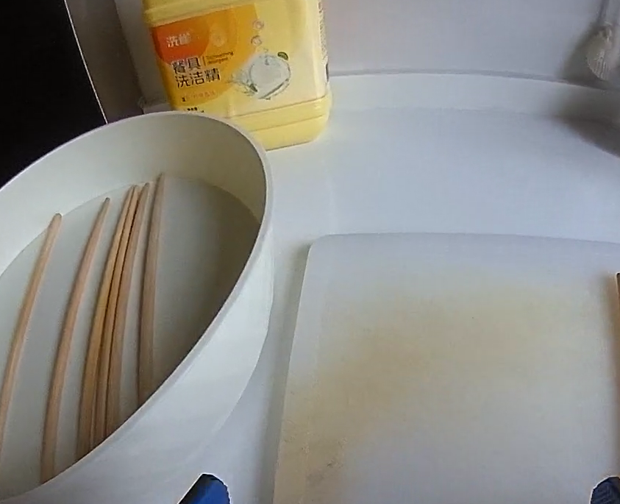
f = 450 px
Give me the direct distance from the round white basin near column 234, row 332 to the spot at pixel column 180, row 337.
Roughly 7.0 centimetres.
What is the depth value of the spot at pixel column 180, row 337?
Roughly 24.2 centimetres.
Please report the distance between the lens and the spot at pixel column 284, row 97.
Roughly 36.2 centimetres.
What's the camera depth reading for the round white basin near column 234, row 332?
Roughly 18.6 centimetres.
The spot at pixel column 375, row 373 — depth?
Roughly 21.8 centimetres.
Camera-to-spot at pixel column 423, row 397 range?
Roughly 20.4 centimetres.
